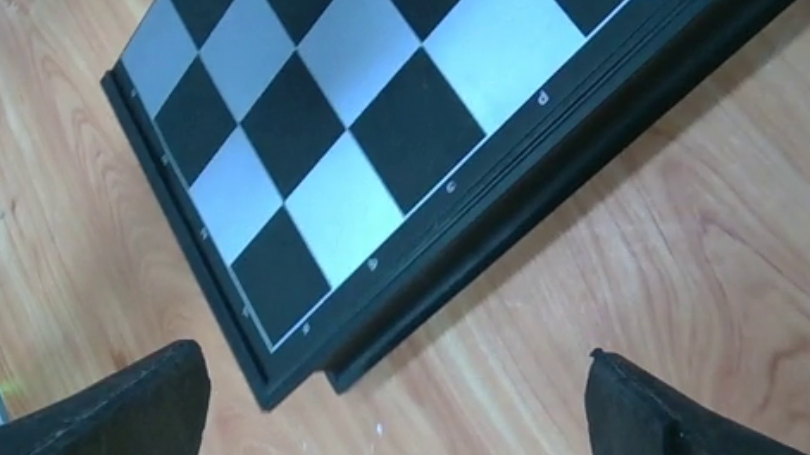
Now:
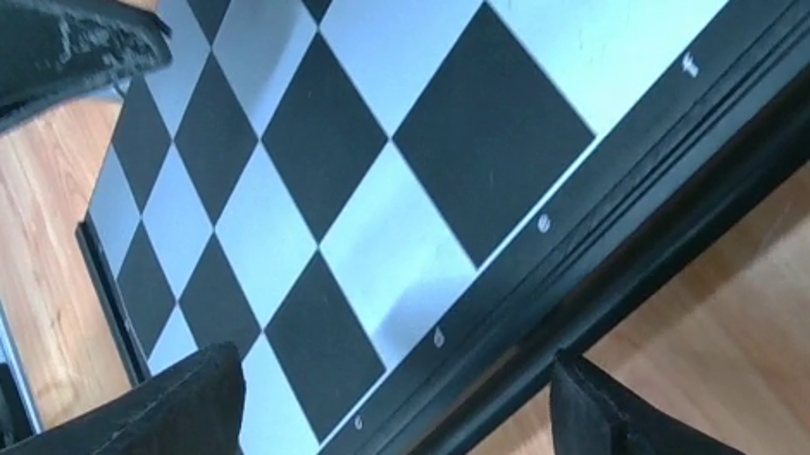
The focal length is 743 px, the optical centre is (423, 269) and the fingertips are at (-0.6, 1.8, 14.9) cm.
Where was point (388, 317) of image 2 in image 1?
[492, 90]
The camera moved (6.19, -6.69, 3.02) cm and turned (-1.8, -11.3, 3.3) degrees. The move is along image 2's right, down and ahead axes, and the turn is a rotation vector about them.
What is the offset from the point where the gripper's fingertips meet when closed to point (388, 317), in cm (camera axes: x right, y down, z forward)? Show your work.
Match in image 1: (492, 90)
Lens distortion: small
Without the rotation = (492, 90) rotated by (1.8, 11.3, -3.3) degrees = (634, 50)
Shift in y = 50 - 317 = -267 px
Pixels from centre = 50 - 269 = -219 px
Depth = (focal length * move down - pixels from centre * move ahead) / shift = (743 * (-6.69) - (-219) * 3.02) / (-267) = (-4970.67 - (-661.38)) / (-267) = -4309.29 / (-267) = 16.1 cm
Right of the camera = (x - centre x) * depth / focal length = (388 - 423) * 16.1 / 743 = -0.8 cm
Down from the camera = (y - centre y) * depth / focal length = (317 - 269) * 16.1 / 743 = 1.0 cm
From the fingertips = (right, down, depth) - fingertips = (-0.8, 1.0, 16.1) - (-0.6, 1.8, 14.9) = (-0.2, -0.8, 1.2) cm
Between the fingers? maybe
